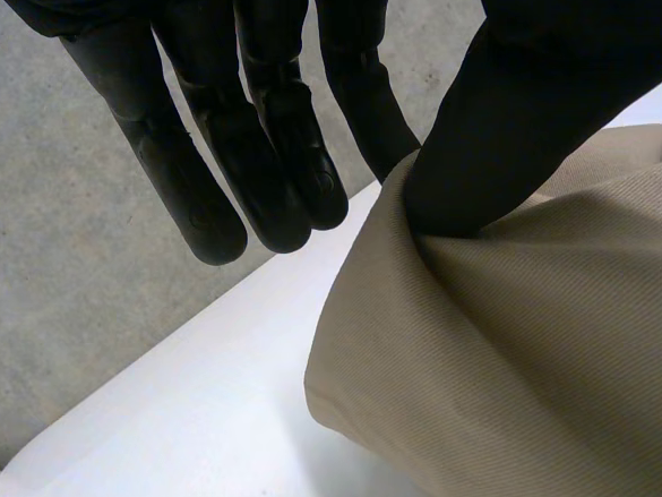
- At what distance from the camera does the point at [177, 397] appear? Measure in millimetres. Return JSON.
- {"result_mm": 417}
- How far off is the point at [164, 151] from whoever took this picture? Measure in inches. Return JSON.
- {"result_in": 4.6}
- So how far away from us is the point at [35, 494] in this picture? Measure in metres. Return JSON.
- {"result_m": 0.420}
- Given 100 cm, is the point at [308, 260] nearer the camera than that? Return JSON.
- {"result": true}
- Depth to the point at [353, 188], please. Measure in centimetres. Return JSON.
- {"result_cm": 65.2}
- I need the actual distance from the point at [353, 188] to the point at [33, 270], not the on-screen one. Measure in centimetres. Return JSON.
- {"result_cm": 42.5}
